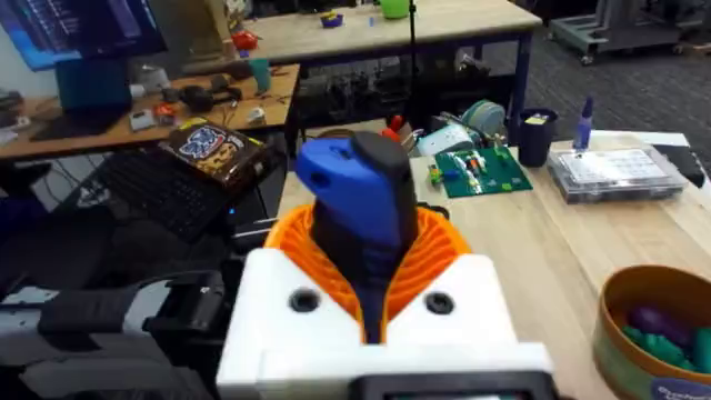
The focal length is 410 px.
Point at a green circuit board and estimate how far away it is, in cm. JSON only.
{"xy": [497, 173], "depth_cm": 85.2}
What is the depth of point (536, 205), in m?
0.758
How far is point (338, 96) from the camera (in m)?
2.671
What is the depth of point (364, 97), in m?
2.690
